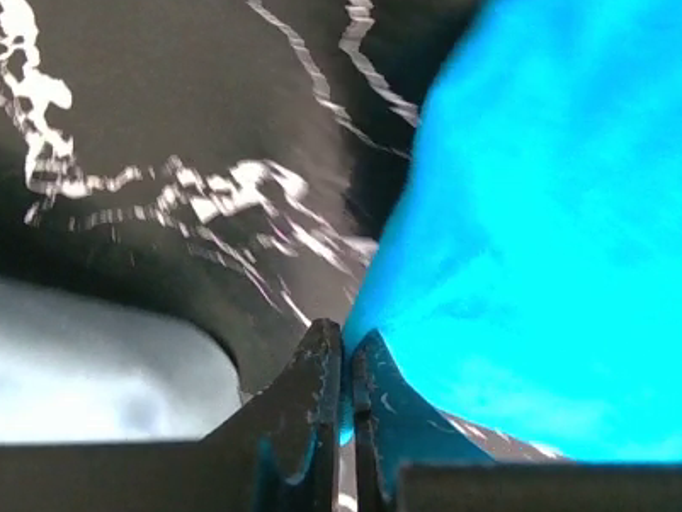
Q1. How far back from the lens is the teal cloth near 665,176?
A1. It's roughly 130 mm from the lens.

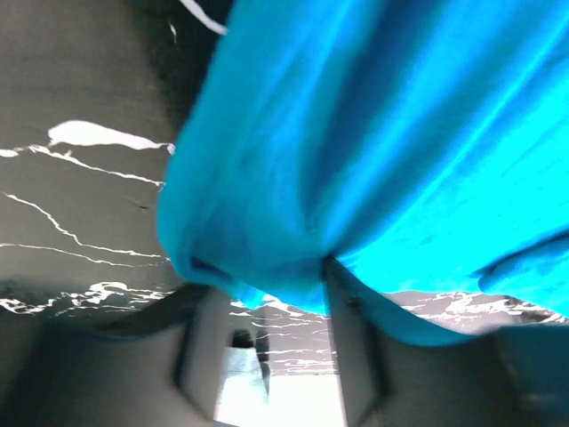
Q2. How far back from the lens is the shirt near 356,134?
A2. It's roughly 92 mm from the lens.

